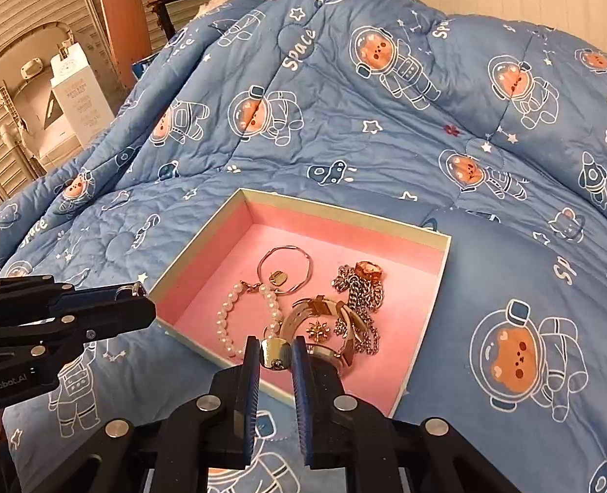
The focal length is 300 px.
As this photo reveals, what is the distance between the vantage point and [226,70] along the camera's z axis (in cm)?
35.8

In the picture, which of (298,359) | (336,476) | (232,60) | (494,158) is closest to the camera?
(298,359)

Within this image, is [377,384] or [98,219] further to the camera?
[98,219]

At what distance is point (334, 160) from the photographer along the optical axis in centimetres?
37.9

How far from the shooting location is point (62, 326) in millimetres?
99

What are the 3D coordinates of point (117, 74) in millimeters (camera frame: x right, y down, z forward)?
(-509, -505, 630)

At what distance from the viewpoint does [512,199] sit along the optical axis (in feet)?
0.95

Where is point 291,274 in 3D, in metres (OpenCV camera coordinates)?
(-0.010, 0.025, 0.266)

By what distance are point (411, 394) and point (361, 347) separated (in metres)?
0.05

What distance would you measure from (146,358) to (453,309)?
25.9 cm

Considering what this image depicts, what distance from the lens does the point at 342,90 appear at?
0.38 metres

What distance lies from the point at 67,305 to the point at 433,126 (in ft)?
1.41

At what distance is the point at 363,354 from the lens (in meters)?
0.21

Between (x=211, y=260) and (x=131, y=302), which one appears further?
(x=211, y=260)

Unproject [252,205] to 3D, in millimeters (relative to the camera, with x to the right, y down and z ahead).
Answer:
(-51, -41, 298)

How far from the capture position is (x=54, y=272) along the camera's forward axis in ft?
1.06

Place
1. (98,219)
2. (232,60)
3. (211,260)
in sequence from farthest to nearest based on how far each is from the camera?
(98,219) > (232,60) > (211,260)

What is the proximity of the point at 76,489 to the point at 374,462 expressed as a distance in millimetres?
71

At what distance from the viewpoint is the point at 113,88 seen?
599 mm

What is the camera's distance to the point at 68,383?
0.651 feet

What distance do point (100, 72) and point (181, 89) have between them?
41.9 cm

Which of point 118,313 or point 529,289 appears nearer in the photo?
point 118,313

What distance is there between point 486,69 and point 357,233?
0.971 feet
